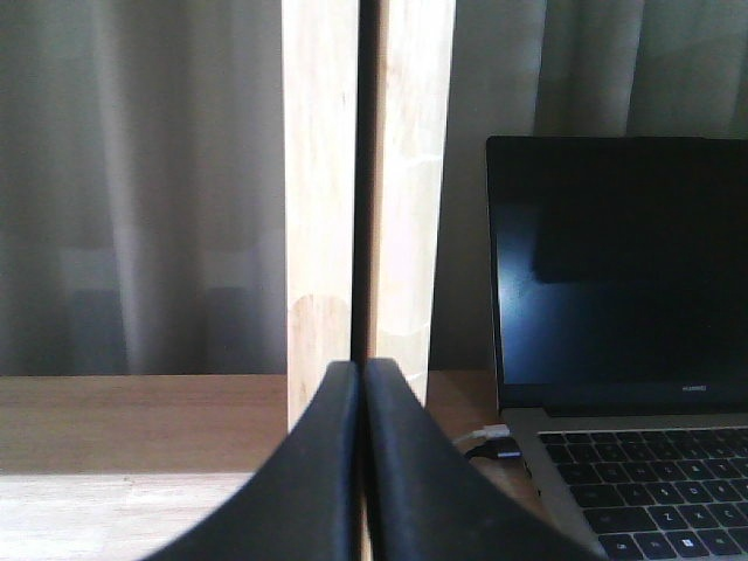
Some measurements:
Operator: Under 0.2m from my fingertips to the laptop at column 620, row 234?
a. No b. Yes
Robot: a
